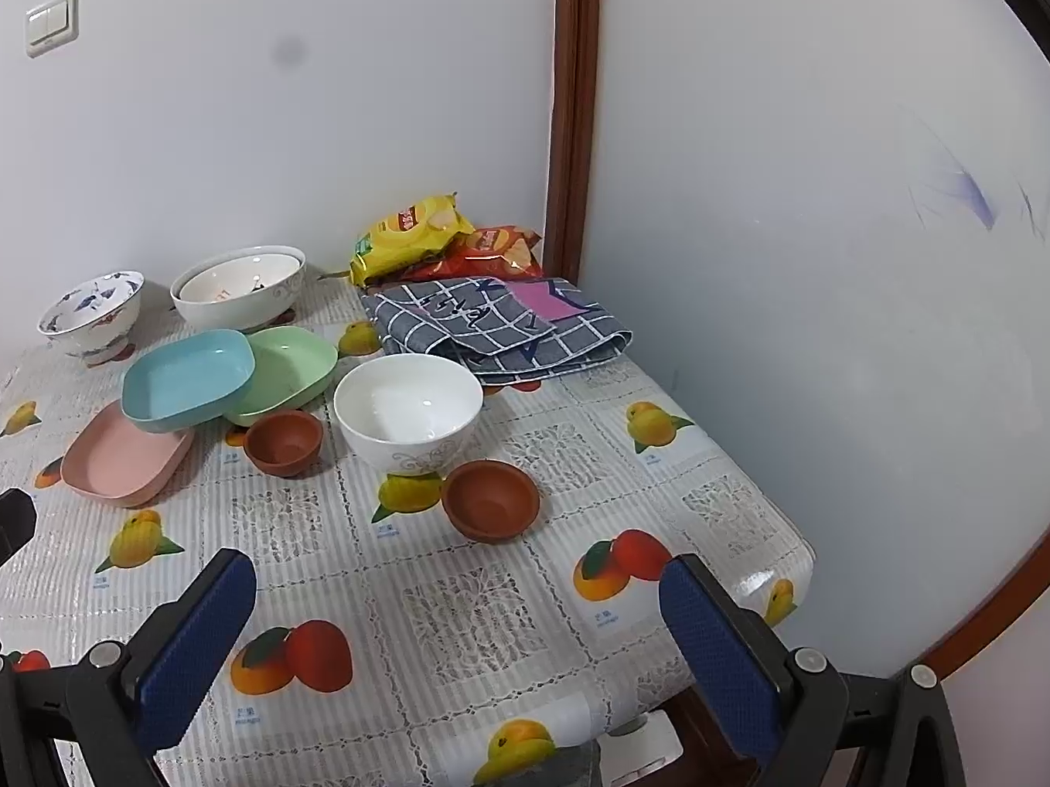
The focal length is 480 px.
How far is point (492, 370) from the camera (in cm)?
48.9
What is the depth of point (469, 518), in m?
0.355
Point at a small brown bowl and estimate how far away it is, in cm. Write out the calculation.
Position in the image: (489, 501)
Endpoints: (441, 501), (539, 501)
Span in the image = 539 − 441 = 98 px
True span ≈ 7.3 cm
Depth = focal length × true span ÷ span in the image = 480 × 7.3 ÷ 98 = 35.8 cm
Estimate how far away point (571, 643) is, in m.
0.290
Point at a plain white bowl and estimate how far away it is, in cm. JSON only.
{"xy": [407, 410], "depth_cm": 44.3}
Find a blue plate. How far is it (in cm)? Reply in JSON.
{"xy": [184, 383], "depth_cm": 43.8}
